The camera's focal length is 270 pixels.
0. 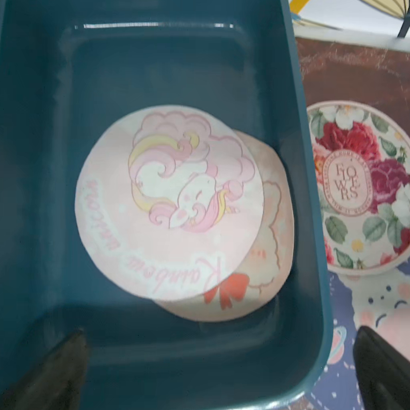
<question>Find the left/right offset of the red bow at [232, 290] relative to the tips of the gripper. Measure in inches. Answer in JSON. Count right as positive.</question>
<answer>{"right_in": 0.4}</answer>
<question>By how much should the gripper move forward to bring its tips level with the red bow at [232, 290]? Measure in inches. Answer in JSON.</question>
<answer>{"answer_in": 4.8}</answer>
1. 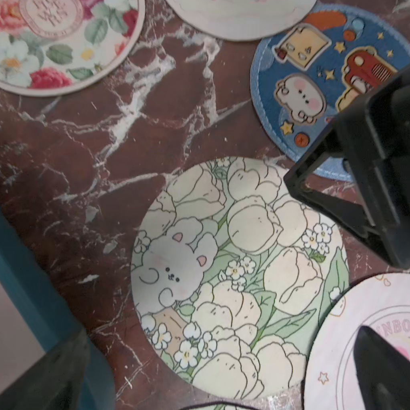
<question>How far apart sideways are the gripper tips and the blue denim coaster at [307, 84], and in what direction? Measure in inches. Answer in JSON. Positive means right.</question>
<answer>{"right_in": 3.4}</answer>
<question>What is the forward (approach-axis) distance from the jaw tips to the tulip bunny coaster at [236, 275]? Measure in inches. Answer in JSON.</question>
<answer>{"answer_in": 4.2}</answer>
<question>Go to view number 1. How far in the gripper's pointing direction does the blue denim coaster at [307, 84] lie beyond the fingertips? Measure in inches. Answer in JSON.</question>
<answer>{"answer_in": 8.5}</answer>
